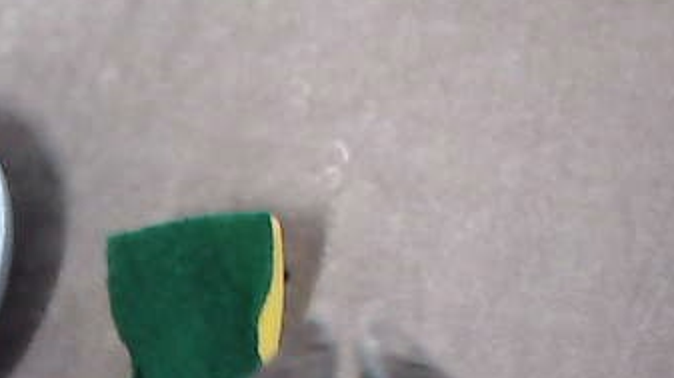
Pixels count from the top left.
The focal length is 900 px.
Operator: Relative to the sponge at (197, 285), is a leftward gripper move in the camera view a move away from or toward it?
Robot: toward
Operator: If I pad the canvas so the sponge at (197, 285) ends up centred, which side needs no padding, right or left?
Robot: right
